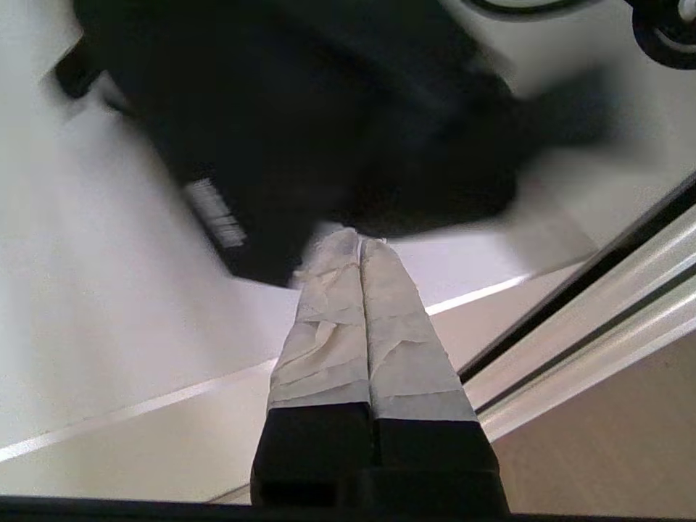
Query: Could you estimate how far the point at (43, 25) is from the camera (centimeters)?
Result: The camera is 36.7 centimeters from the point at (43, 25).
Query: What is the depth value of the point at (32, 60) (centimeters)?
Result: About 35.1 centimeters from the camera.
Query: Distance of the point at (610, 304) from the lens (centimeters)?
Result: 48.9 centimeters or so.
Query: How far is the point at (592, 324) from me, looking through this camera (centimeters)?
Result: 51.9 centimeters from the camera.
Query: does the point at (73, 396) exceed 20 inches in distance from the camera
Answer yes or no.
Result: No
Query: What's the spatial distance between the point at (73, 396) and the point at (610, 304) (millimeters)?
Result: Best guess: 480 millimeters.
